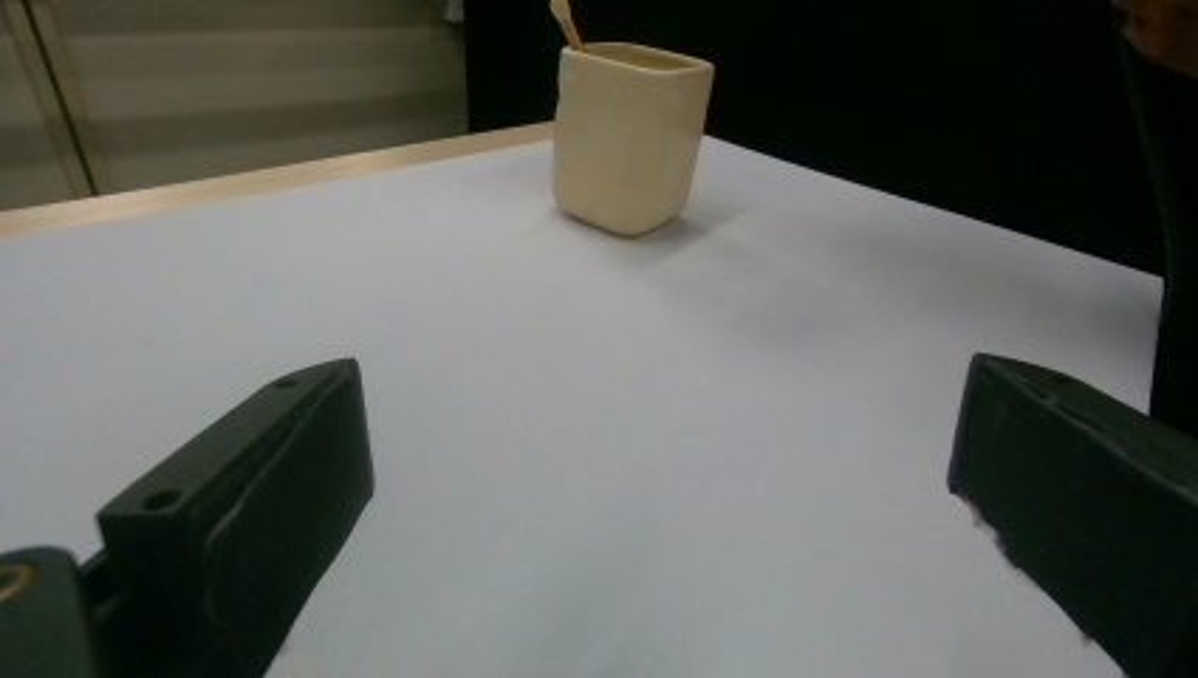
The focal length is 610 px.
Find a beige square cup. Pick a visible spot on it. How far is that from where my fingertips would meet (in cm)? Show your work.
Where the fingertips would meet: pixel (656, 375), depth: about 11.2 cm
Beige square cup: pixel (634, 91), depth: about 36.4 cm
Forward = object depth - fingertip depth = 36.4 - 11.2 = 25.2 cm
Right of the fingertips: about 1.1 cm
Down from the fingertips: about -15.4 cm
Straight-line distance = sqrt(forward^2 + right^2 + down^2) = sqrt(25.2^2 + 1.1^2 + (-15.4)^2) = 29.6 cm
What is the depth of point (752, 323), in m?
0.348
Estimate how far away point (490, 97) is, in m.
1.341
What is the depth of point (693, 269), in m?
0.394
